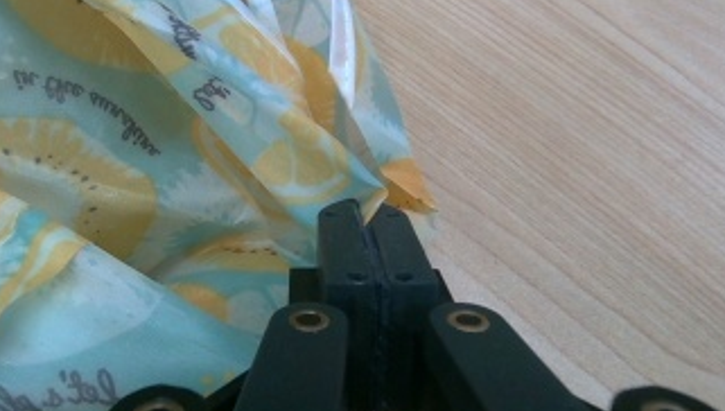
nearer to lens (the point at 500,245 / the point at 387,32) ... The point at 500,245
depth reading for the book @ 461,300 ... Not in the image
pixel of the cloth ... 95,211
